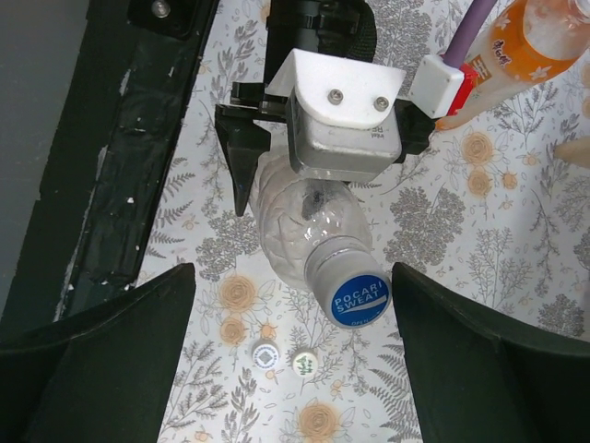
is the gripper left of the white cap near (348,283)?
=> Yep
What lateral direction should the gripper take to approach the blue-and-white label?
=> right
